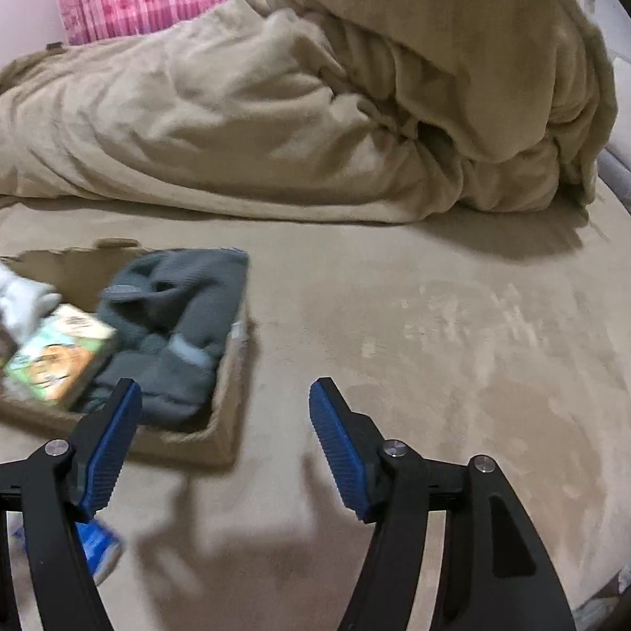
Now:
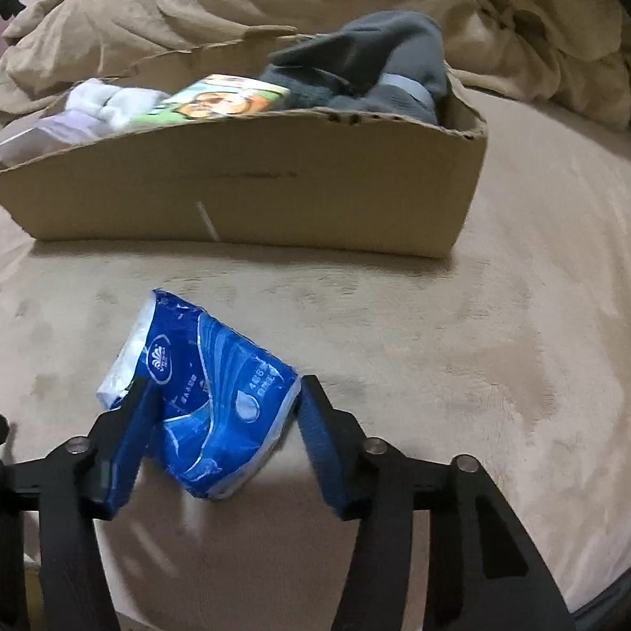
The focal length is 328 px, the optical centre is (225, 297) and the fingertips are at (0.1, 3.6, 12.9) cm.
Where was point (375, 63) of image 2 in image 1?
[173, 315]
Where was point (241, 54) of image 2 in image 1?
[99, 261]
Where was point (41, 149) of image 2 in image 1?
out of view
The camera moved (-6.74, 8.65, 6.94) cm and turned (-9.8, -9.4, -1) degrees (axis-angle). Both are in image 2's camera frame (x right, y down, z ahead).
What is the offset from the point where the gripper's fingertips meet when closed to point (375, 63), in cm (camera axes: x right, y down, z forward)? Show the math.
Match in image 1: (173, 315)
Lens distortion: too large to triangulate
Estimated depth ≈ 11.0 cm
Right of the camera ≈ 6.8 cm
Down from the camera ≈ -10.7 cm
Offset = (right, down, depth) − fingertips = (6.8, -10.7, 11.0) − (0.1, 3.6, 12.9) = (6.7, -14.3, -1.9) cm
Is that point where the fingertips would close? no
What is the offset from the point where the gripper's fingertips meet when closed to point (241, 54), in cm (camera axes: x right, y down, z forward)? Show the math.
Match in image 1: (99, 261)
Lens distortion: too large to triangulate
Estimated depth ≈ 16.7 cm
Right of the camera ≈ 1.0 cm
Down from the camera ≈ -15.4 cm
Offset = (right, down, depth) − fingertips = (1.0, -15.4, 16.7) − (0.1, 3.6, 12.9) = (0.9, -19.0, 3.8) cm
Is that point where the fingertips would close? no
